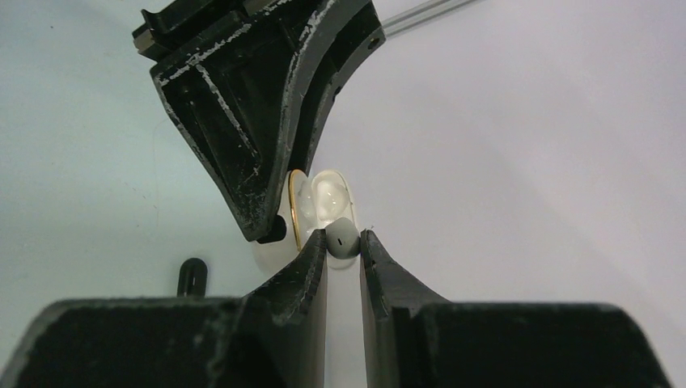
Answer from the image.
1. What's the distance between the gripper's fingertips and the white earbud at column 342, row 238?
0.8 centimeters
